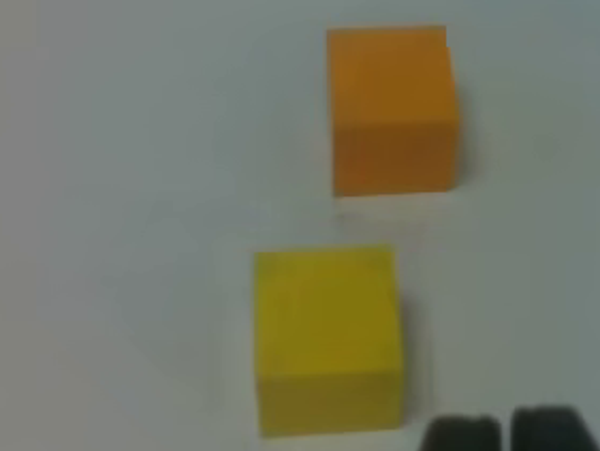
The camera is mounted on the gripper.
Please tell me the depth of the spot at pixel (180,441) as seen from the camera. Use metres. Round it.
around 0.39 metres

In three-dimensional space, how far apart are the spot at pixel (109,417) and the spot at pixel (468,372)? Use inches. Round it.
around 4 inches

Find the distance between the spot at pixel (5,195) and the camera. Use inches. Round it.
around 17 inches

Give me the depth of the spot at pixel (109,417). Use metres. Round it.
around 0.39 metres

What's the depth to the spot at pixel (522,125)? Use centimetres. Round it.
around 46 centimetres

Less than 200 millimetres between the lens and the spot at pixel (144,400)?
no

